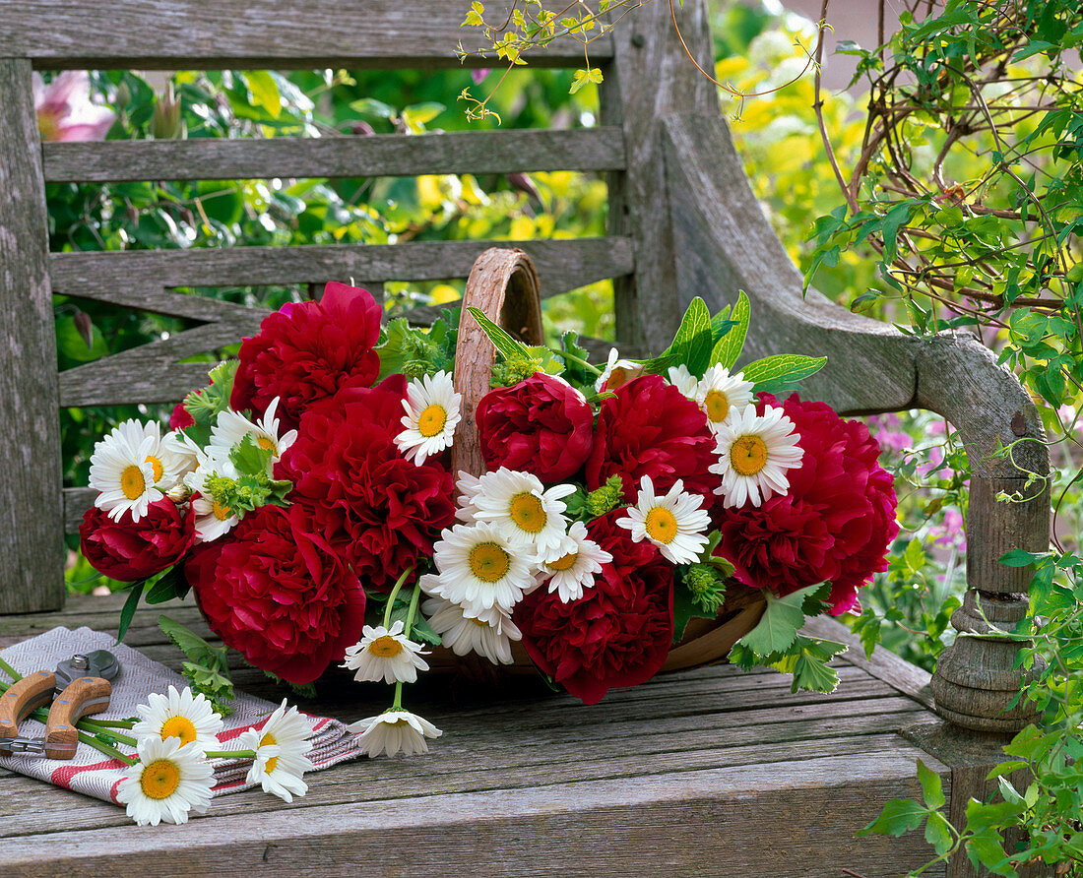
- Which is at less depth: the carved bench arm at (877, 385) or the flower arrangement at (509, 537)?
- the flower arrangement
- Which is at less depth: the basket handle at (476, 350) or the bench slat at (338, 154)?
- the basket handle
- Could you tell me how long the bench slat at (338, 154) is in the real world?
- 54.0 cm
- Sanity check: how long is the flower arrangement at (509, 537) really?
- 53.0 cm
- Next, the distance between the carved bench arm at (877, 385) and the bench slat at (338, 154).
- 56.9 cm
